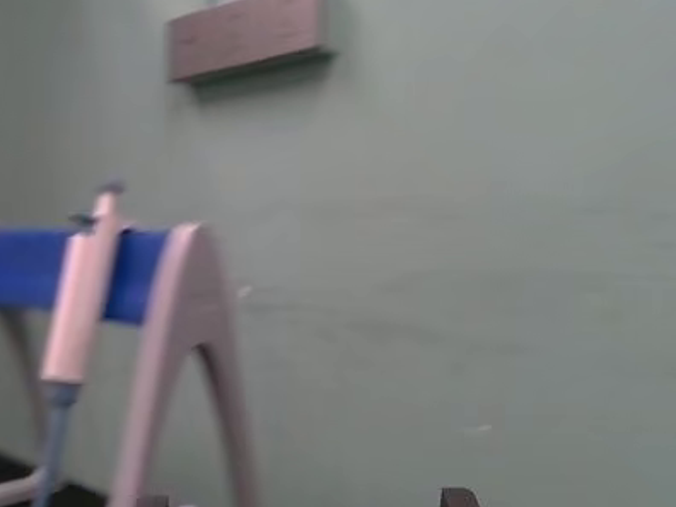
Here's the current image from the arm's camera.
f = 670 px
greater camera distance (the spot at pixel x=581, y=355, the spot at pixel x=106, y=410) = the spot at pixel x=106, y=410
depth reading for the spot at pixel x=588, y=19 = 665 millimeters
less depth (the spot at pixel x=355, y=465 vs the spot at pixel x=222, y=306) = the spot at pixel x=222, y=306
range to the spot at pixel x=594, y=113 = 663 millimeters
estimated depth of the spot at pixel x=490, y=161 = 718 millimeters
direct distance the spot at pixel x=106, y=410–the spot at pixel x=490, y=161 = 750 millimeters
